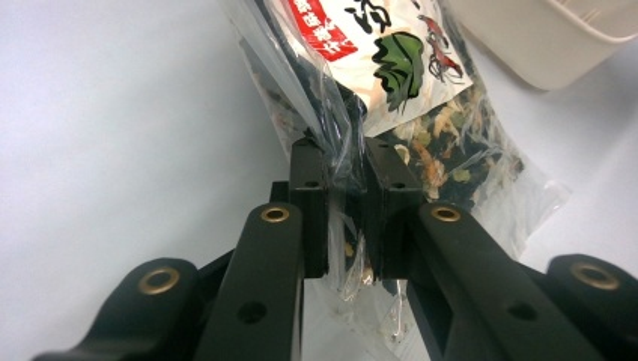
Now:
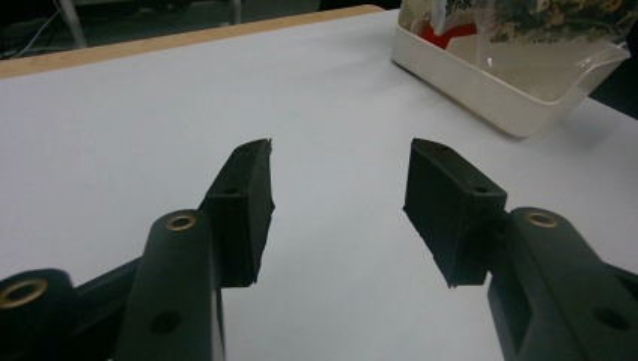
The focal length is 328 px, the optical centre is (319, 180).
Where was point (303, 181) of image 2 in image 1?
[137, 192]
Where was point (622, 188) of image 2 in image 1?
out of view
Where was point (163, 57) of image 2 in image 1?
out of view
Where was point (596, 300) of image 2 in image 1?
on the gripper
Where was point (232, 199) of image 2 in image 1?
on the gripper
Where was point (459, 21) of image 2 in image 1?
out of view
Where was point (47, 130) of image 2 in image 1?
out of view
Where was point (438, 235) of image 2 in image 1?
on the gripper
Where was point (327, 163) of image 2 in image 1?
[199, 145]
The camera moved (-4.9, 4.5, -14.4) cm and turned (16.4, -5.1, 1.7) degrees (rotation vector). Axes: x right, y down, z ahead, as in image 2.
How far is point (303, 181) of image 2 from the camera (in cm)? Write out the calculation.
Match in image 1: (137, 192)
Lens distortion: small
Corrected for the turn = (137, 192) rotated by (-16.4, 5.1, -1.7) degrees = (167, 292)
Shift in x = 167 - 303 = -136 px
Pixels from centre = 167 - 319 = -152 px
Depth = (focal length · move right - pixels from centre · move ahead) / shift = (328 · (-4.9) - (-152) · (-14.4)) / (-136) = (-1607.2 - 2188.8) / (-136) = -3796 / (-136) = 27.9 cm
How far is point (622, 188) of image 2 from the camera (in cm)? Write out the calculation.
Match in image 1: out of view, so can't triangulate
Depth by eye ≈ 34.0 cm
